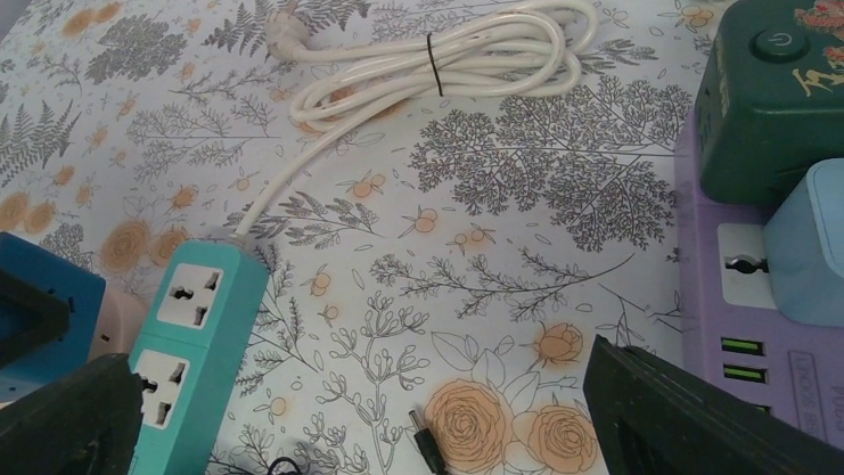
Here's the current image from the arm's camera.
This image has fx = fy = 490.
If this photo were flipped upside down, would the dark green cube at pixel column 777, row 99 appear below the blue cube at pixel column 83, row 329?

Yes.

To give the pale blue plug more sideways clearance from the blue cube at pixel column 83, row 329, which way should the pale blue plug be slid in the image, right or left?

Right.

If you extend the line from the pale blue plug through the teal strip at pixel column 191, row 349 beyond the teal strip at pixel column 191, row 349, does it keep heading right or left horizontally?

Left.

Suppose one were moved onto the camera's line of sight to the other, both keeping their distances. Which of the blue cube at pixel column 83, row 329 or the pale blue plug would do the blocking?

The pale blue plug.

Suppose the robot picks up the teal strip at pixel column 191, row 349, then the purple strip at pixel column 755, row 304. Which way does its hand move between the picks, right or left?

Right.

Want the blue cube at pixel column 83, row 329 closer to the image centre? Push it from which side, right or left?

Left.

